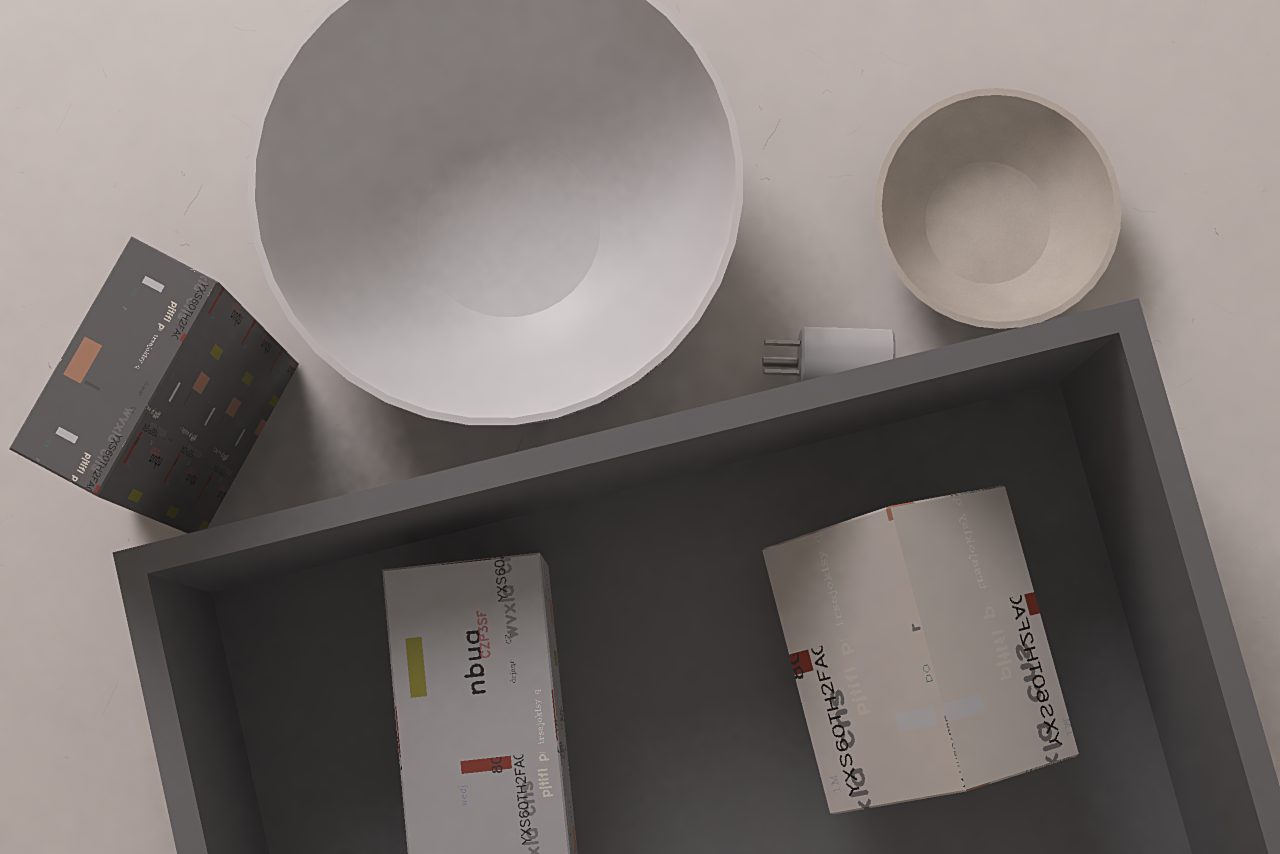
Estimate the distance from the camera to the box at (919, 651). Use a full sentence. The distance from the camera to the box at (919, 651) comes out to 31.3 inches.
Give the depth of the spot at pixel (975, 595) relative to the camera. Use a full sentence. The spot at pixel (975, 595) is at a depth of 32.1 inches.
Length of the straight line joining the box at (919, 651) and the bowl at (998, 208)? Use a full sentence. As the crow flies, the box at (919, 651) to the bowl at (998, 208) is 8.9 inches.
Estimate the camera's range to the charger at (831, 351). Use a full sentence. The distance from the camera to the charger at (831, 351) is 34.7 inches.
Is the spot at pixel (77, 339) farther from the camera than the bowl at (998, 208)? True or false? False.
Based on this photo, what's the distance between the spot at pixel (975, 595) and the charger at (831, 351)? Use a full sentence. The actual distance between the spot at pixel (975, 595) and the charger at (831, 351) is close to 5.1 inches.
